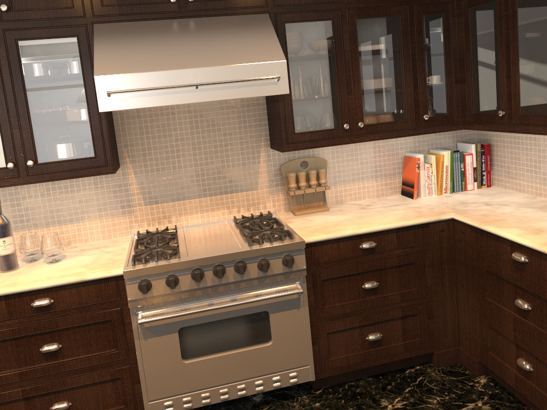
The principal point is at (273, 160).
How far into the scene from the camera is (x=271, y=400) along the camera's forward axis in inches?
103

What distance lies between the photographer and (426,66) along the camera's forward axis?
290 cm

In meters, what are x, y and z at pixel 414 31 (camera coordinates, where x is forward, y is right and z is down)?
(2.85, 0.85, -0.78)

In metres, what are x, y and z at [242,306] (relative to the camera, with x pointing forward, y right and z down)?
(2.45, -0.16, 0.76)

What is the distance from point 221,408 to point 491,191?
7.01 ft

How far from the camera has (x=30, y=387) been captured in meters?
2.27

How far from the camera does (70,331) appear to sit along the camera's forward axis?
2.29 m

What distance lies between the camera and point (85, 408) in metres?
2.35

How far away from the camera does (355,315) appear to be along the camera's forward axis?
2.63 meters

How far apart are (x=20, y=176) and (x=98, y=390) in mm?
1156

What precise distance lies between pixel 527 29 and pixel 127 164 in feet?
7.61

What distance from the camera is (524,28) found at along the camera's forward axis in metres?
2.42

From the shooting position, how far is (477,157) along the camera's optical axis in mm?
3184

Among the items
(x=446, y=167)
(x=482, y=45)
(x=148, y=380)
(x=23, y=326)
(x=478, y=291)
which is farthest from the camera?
(x=446, y=167)

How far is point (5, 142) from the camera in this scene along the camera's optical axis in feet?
7.89

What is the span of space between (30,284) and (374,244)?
1.73 m

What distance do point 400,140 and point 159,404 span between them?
2168 mm

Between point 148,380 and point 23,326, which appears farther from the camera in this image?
point 148,380

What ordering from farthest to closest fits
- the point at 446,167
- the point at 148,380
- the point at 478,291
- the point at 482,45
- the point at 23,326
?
1. the point at 446,167
2. the point at 482,45
3. the point at 478,291
4. the point at 148,380
5. the point at 23,326

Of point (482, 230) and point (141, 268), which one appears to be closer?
point (141, 268)

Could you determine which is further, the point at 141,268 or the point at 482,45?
the point at 482,45

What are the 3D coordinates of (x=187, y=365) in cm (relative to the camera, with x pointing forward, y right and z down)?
(242, -44, 105)

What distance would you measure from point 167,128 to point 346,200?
1271mm
